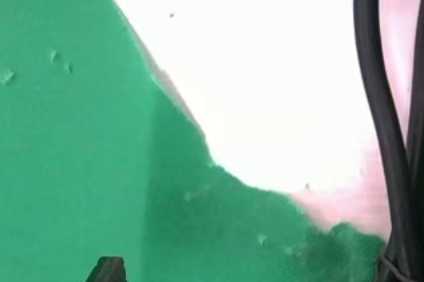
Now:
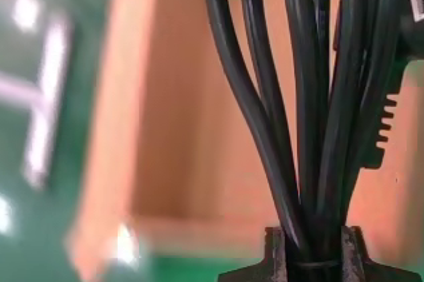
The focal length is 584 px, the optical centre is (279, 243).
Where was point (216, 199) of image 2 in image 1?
out of view
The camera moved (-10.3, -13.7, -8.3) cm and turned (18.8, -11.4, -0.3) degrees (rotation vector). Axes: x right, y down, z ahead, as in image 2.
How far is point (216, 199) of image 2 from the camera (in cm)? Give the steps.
Match in image 1: out of view, so can't triangulate
Depth ≈ 40.5 cm
